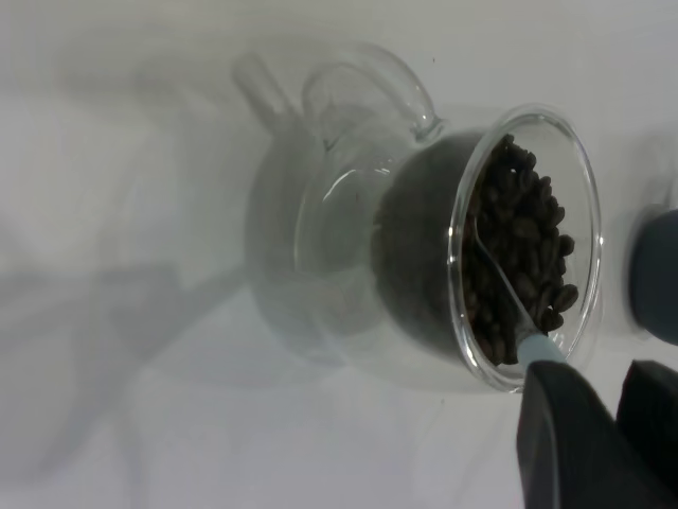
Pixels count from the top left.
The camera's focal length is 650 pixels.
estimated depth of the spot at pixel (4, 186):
17.7 centimetres
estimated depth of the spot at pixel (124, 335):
20.3 centimetres
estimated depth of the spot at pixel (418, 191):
20.0 centimetres
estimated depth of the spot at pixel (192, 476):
22.3 centimetres
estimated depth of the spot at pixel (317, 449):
26.2 centimetres
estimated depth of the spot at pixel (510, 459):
36.2 centimetres
